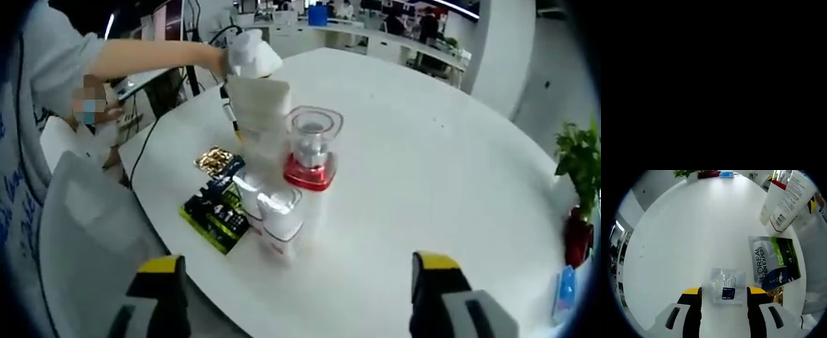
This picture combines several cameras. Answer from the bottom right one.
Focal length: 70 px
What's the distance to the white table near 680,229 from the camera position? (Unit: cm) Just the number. 17.3
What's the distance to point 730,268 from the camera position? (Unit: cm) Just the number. 13.4
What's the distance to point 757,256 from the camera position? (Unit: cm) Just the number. 13.7
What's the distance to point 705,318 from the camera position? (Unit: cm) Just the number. 10.3
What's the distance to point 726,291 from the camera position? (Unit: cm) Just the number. 12.1
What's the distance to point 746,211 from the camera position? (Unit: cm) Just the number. 18.4
